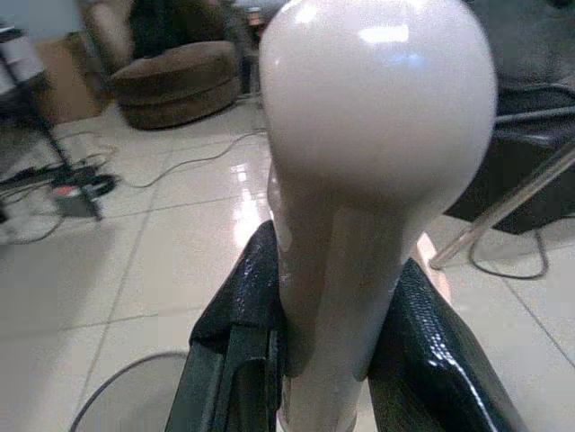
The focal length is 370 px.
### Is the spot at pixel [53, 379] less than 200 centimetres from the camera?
yes

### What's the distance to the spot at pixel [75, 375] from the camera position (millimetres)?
Its depth is about 845 millimetres.

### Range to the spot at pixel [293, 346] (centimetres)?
Maybe 6.9 centimetres.

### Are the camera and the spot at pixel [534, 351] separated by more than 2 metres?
no

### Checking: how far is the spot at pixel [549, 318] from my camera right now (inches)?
About 32.7 inches from the camera.

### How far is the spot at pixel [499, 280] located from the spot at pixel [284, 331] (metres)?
Roughly 1.007 metres in a straight line.

